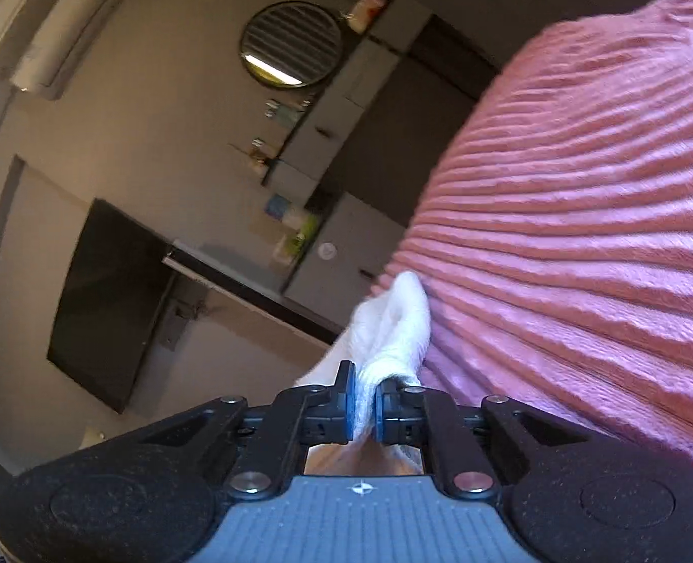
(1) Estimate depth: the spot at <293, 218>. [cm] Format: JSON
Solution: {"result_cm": 148.9}
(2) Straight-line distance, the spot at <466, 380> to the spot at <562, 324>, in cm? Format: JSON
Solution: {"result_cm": 5.7}
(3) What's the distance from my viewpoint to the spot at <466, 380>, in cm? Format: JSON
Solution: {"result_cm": 16.3}
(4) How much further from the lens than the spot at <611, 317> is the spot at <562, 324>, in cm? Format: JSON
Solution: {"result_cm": 2.2}
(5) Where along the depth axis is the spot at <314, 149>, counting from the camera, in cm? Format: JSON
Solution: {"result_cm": 114.9}
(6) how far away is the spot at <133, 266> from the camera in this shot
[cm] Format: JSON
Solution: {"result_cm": 152.6}
